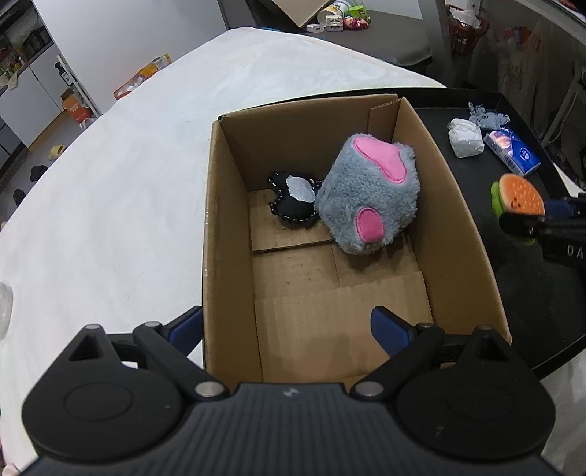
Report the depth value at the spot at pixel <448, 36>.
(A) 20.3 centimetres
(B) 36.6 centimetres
(B) 36.6 centimetres
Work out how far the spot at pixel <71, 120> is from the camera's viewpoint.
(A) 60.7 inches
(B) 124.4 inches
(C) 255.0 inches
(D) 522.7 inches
(A) 60.7 inches
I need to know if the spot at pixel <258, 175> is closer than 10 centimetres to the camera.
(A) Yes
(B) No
(B) No
